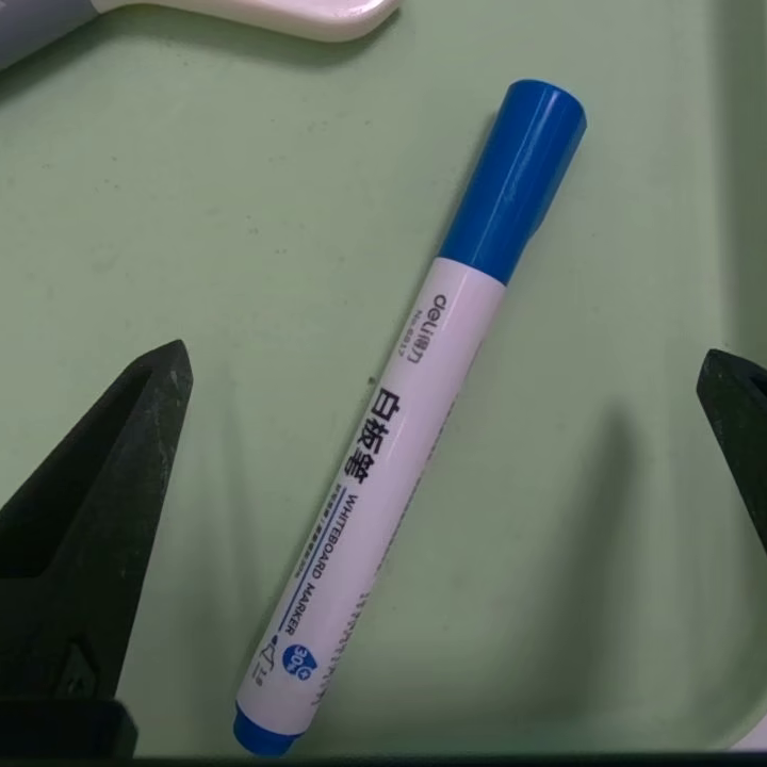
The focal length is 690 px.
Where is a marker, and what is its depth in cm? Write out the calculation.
Pixel: (378, 478)
Opposite edges: (370, 404), (439, 435)
Size in pixels = √((439 - 370)² + (435 - 404)²) = 76 px
Real size ≈ 1.5 cm
Depth = focal length · real size / size in pixels = 690 · 1.5 / 76 = 13.6 cm
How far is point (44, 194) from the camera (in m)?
0.142
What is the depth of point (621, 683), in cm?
15.4
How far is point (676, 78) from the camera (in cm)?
14.5
